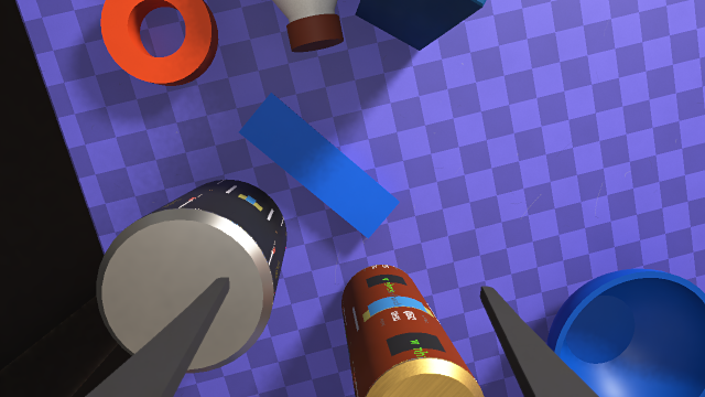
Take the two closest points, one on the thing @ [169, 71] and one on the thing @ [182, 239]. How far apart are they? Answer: 0.062 m.
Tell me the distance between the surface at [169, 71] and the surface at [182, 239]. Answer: 0.122 m.
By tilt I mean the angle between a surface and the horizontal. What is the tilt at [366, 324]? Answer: 90°.
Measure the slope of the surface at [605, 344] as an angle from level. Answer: 0°.
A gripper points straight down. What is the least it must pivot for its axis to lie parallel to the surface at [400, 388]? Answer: 89°.
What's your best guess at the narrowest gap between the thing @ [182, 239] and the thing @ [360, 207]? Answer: 0.020 m.
